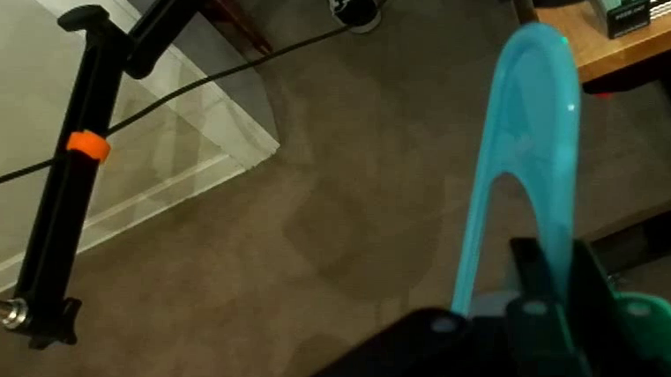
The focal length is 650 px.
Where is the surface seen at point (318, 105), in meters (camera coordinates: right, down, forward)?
(-0.040, -0.218, 1.727)

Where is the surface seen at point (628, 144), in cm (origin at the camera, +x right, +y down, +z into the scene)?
(62.2, -9.7, 131.2)

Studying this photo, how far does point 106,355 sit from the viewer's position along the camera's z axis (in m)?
1.680

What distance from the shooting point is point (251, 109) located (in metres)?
1.636

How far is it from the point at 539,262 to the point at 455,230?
1297 millimetres

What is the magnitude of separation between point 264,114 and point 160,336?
0.606 metres

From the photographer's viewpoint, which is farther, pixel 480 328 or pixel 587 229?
pixel 587 229

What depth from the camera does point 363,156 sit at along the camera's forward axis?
1.605m

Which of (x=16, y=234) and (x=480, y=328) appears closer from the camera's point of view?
(x=480, y=328)

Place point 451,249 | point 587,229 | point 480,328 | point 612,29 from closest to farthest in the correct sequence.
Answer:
point 480,328, point 612,29, point 587,229, point 451,249

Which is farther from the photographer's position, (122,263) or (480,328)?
(122,263)

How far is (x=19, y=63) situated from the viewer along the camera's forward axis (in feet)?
4.301

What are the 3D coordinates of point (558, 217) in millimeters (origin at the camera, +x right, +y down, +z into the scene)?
(52, 7, 146)

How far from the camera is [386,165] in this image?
1.566 meters

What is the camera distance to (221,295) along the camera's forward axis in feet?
5.291

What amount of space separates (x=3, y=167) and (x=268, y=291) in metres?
0.635

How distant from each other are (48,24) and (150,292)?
719mm

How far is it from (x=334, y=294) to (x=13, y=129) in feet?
2.459

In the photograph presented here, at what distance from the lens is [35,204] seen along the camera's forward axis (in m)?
1.693

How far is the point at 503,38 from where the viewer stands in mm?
1568

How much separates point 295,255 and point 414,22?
0.681 meters

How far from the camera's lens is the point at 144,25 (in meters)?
0.574

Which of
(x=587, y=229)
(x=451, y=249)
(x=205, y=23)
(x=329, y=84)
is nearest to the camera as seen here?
(x=587, y=229)
